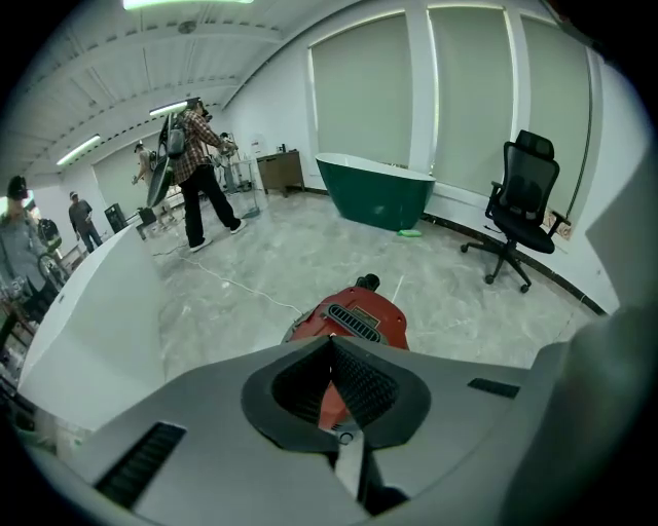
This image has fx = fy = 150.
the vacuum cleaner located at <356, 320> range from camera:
26 cm
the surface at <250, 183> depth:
370 cm
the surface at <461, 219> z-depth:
136 cm
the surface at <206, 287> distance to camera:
98 cm
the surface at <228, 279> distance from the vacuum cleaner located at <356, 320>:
112 cm
